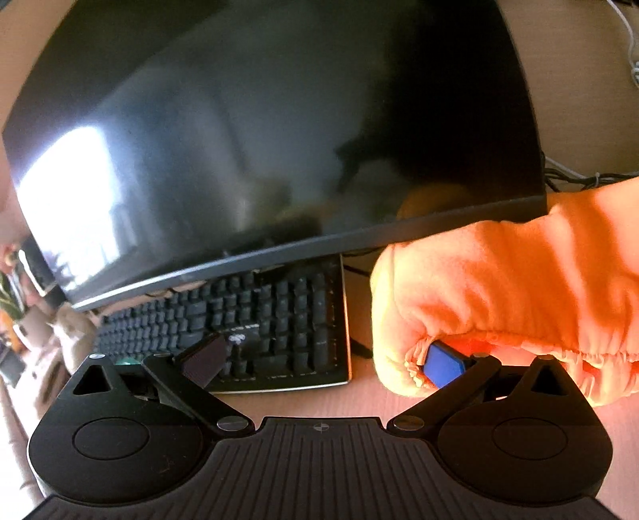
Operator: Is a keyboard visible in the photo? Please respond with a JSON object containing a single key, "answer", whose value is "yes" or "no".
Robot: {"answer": "yes"}
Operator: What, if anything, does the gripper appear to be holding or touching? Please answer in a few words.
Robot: An orange fabric item
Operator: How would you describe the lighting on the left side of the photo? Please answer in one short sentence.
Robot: The left side is brightly lit, with a strong white glare reflected on the screen.
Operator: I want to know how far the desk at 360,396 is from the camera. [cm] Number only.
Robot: 23.2
